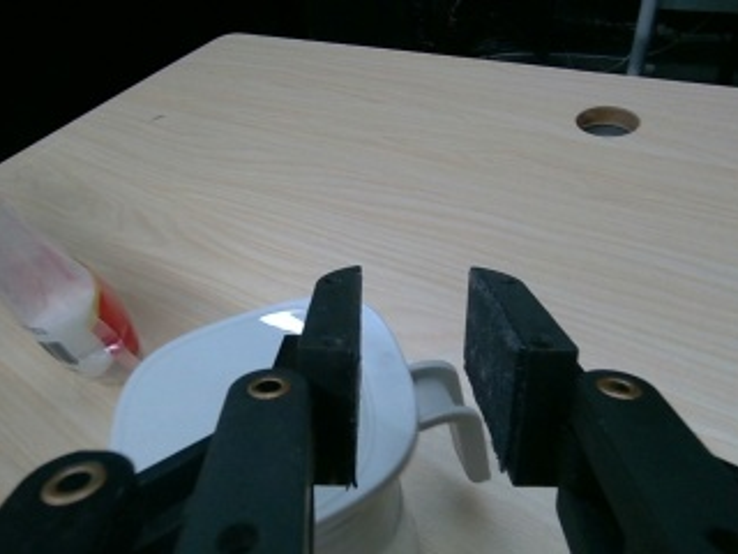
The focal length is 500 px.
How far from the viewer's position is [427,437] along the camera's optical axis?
251 mm

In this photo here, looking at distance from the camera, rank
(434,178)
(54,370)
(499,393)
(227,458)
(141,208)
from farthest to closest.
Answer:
(141,208) > (434,178) > (54,370) > (499,393) > (227,458)

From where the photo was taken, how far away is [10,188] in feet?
1.629

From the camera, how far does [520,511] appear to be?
0.722ft

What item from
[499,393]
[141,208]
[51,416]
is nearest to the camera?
[499,393]

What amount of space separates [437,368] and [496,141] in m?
0.298

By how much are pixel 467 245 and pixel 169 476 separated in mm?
294

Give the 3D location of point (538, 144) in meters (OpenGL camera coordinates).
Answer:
(0.139, 0.109, -0.408)

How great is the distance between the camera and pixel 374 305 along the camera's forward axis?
0.316 m

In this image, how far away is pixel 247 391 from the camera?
6.9 cm

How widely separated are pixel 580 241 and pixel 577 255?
0.013m

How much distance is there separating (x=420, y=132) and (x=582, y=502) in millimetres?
409

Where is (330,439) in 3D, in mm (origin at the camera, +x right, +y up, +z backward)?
(-6, -25, -77)

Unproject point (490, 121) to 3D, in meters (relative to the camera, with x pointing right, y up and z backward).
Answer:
(0.108, 0.138, -0.443)

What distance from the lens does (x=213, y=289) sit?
349 mm

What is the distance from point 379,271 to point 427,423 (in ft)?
0.603

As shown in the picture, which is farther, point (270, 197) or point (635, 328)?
point (270, 197)

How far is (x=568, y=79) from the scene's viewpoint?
18.64 inches

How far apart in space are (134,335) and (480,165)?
281 millimetres

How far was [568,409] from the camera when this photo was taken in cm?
7.5

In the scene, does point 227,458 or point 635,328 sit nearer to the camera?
point 227,458

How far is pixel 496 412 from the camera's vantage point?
0.278 feet

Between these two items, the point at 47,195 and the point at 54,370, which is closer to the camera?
the point at 54,370
